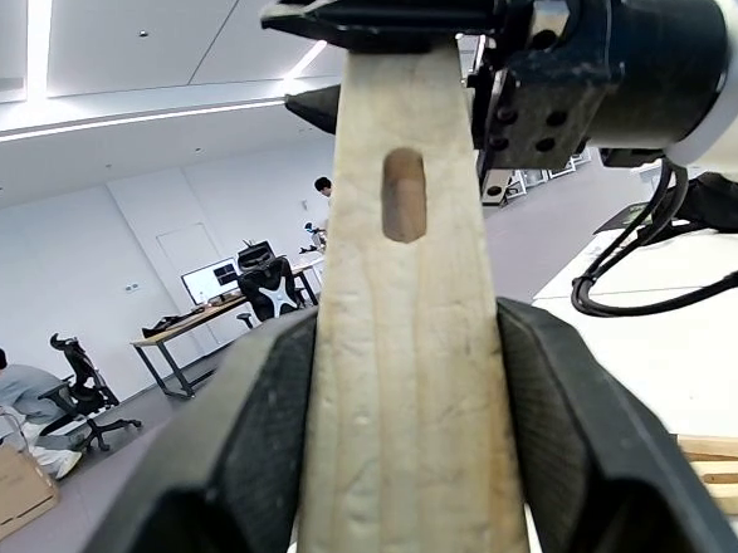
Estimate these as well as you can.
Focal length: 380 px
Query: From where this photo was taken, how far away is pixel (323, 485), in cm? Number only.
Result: 7.0
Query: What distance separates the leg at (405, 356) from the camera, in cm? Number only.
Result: 7.9
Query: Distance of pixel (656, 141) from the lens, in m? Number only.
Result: 0.164
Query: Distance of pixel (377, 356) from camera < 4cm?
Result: no
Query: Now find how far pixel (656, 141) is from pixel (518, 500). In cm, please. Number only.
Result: 16.9
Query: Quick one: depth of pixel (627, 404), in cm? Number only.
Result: 5.5
